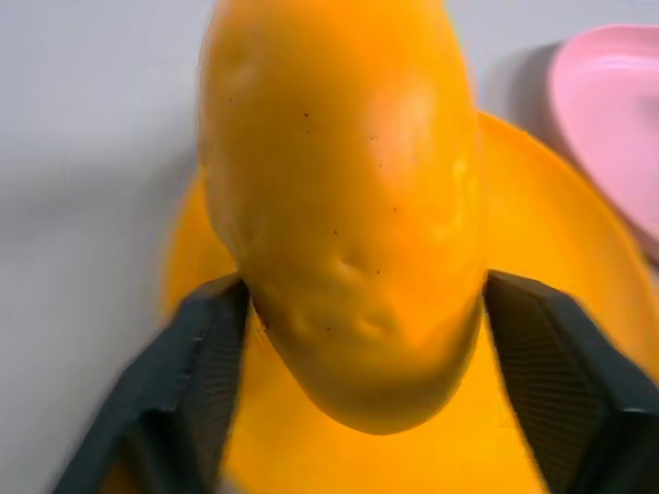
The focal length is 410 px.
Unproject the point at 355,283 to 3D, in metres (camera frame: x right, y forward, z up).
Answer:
(0.004, 0.068, -0.006)

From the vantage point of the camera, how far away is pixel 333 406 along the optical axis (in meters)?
0.08

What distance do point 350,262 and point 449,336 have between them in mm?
28

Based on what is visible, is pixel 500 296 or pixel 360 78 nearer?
pixel 360 78

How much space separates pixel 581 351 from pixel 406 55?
55 millimetres

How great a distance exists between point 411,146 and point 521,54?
9.79 inches

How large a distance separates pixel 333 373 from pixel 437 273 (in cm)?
2.7

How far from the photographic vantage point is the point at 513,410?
0.08 metres

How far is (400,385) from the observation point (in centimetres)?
7.7

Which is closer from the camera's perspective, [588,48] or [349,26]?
[349,26]

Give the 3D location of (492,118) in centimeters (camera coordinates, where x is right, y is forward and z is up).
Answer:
(8.2, 20.1, 6.5)

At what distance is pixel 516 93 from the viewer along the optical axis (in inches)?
9.33

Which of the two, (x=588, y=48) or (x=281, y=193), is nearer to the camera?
(x=281, y=193)

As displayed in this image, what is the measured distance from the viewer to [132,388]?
60 millimetres

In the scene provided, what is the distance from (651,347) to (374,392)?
0.15 metres

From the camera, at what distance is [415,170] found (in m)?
0.07

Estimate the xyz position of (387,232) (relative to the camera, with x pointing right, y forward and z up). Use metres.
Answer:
(0.009, 0.065, 0.003)

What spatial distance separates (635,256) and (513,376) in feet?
0.46

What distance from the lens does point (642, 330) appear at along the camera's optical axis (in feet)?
0.55

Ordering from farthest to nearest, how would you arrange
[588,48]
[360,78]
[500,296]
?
1. [588,48]
2. [500,296]
3. [360,78]

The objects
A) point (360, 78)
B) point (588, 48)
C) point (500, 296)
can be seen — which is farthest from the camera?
point (588, 48)

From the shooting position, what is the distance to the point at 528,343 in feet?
0.25

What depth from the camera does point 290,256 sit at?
0.07 metres
